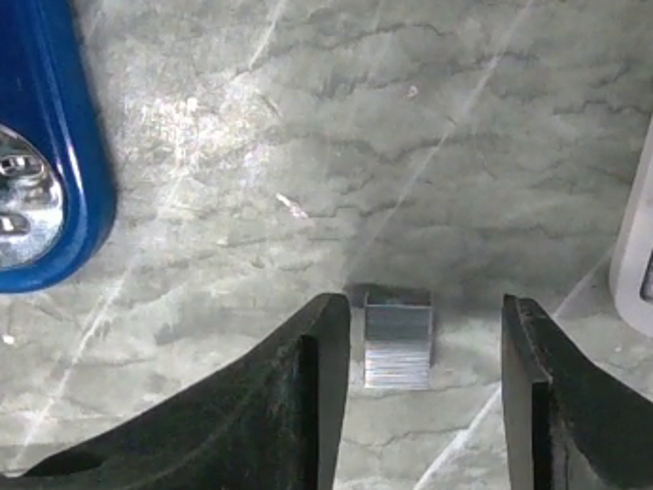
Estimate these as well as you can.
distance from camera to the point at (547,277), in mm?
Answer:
153 millimetres
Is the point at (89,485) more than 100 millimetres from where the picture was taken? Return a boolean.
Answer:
false
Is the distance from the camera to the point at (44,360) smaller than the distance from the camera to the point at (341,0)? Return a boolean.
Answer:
false
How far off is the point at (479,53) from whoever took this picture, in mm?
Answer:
133 millimetres
